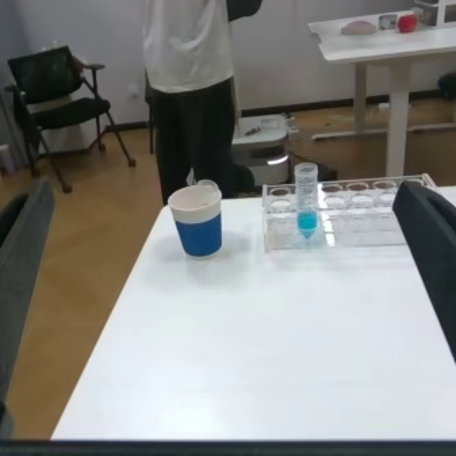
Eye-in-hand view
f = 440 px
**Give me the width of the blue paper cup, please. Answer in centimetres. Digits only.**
6.4

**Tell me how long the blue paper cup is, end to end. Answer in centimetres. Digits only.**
10.5

